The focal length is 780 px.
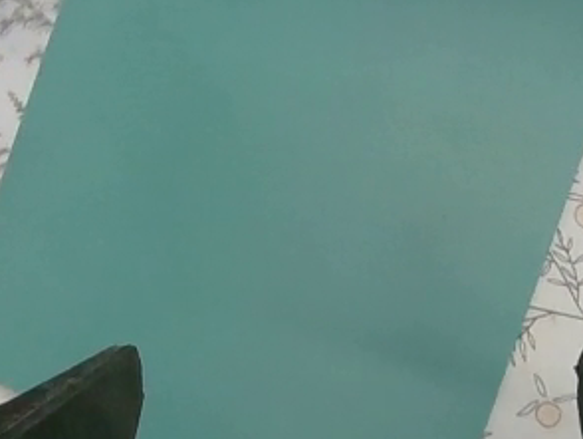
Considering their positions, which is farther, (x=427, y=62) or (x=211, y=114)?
(x=211, y=114)

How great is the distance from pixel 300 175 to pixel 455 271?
3.02 inches

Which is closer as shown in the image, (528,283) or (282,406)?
(528,283)

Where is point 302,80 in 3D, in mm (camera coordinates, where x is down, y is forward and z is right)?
(-59, 336, 5)

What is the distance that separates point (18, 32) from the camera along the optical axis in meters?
0.394

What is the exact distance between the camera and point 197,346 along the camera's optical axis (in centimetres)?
33.7

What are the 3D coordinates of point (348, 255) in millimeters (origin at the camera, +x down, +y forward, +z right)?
(15, 318, 23)

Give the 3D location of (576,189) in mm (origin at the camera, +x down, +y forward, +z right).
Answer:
(-11, 290, 109)

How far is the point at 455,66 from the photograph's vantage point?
0.313m

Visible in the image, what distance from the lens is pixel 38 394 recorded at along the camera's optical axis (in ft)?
0.376

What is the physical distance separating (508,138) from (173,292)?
0.156m

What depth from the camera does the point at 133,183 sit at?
0.359 meters

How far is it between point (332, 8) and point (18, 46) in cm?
15.9

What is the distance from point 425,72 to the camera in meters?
0.317

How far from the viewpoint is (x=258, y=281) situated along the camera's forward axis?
13.02 inches

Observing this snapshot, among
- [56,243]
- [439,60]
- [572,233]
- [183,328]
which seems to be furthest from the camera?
[56,243]

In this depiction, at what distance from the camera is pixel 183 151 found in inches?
13.85

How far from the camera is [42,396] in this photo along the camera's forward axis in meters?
0.113

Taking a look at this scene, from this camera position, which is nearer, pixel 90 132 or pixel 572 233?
pixel 572 233

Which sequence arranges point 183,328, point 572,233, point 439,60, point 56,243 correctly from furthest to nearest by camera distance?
point 56,243 → point 183,328 → point 439,60 → point 572,233

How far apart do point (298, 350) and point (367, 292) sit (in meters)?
0.038

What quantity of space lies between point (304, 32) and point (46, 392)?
0.250 meters

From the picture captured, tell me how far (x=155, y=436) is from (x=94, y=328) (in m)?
0.056
